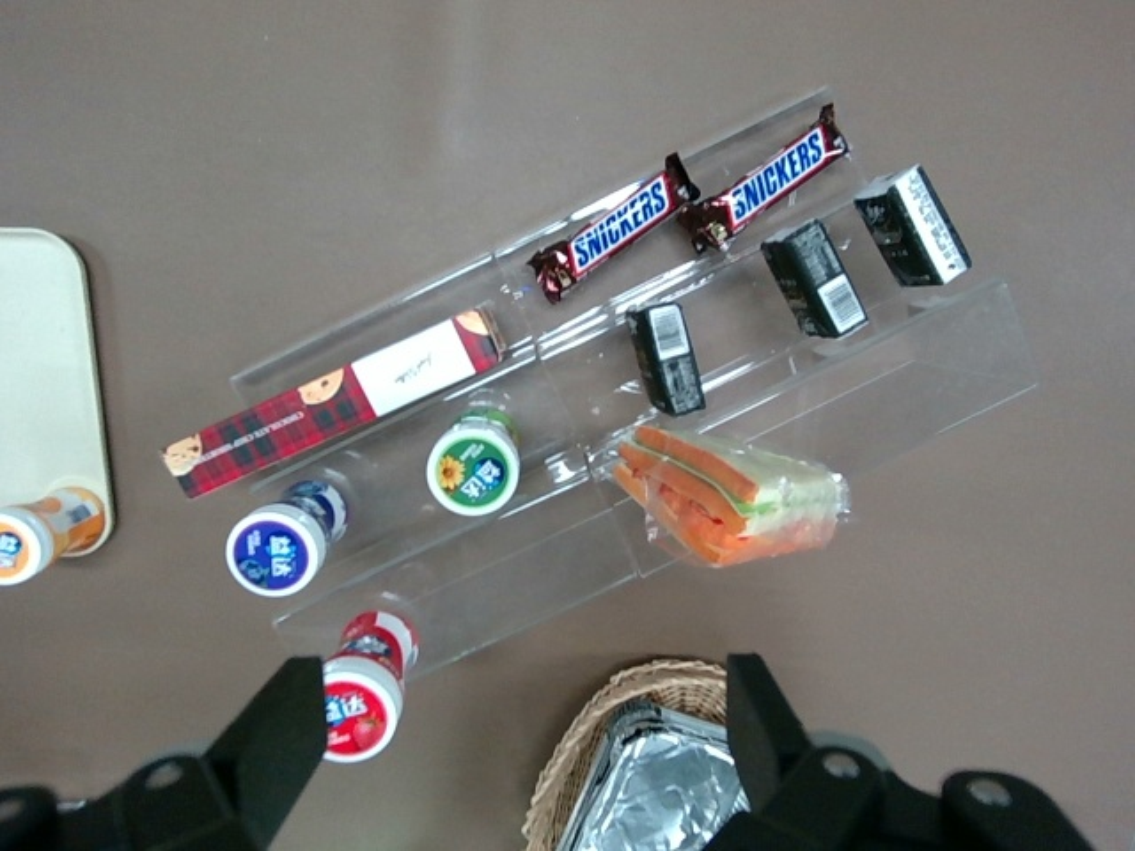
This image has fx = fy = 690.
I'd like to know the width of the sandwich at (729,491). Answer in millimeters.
Approximately 66mm.
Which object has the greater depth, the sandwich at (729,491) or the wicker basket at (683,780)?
The wicker basket.
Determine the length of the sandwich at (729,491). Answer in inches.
Approximately 5.6in.
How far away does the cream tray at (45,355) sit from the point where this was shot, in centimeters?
Approximately 55.0cm.
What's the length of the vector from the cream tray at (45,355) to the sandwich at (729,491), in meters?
Approximately 0.558m.
